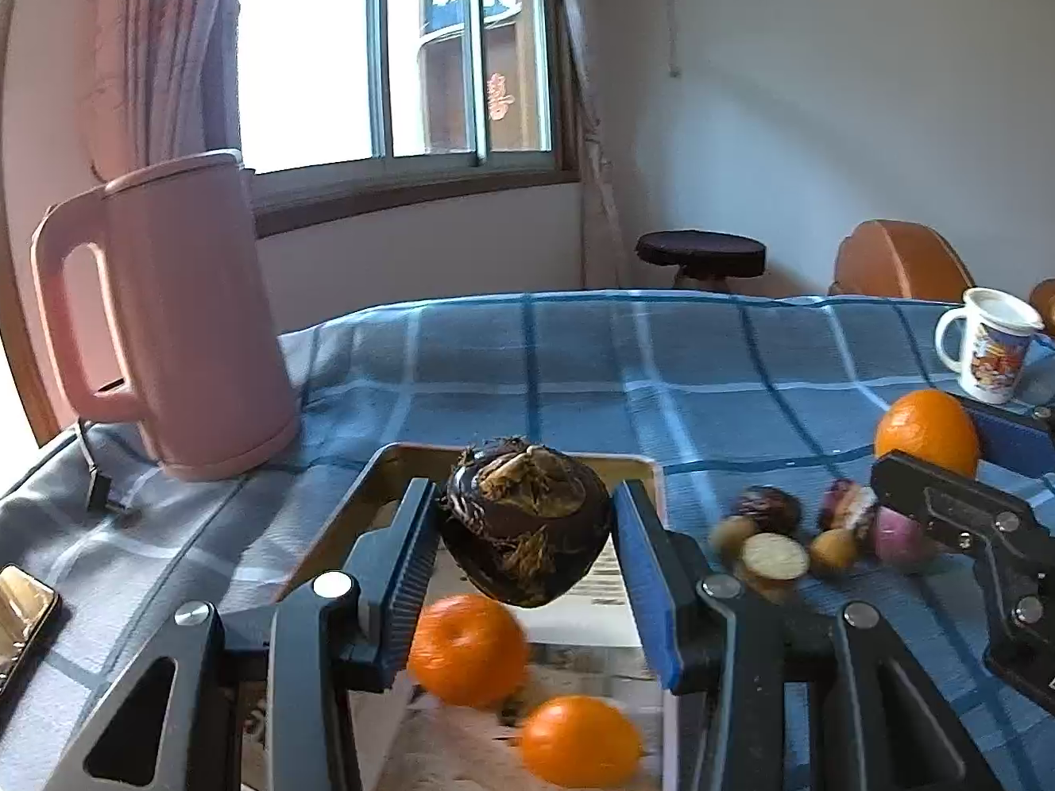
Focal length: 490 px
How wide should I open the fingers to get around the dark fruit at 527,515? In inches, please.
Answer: The breadth of the dark fruit at 527,515 is about 1.5 inches.
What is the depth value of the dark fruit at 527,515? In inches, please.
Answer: The dark fruit at 527,515 appears at a camera distance of 4.2 inches.
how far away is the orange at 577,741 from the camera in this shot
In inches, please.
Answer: Looking through the camera, the orange at 577,741 is about 4.7 inches away.
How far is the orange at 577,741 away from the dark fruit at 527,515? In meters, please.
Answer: The orange at 577,741 and the dark fruit at 527,515 sit about 0.087 meters from each other.
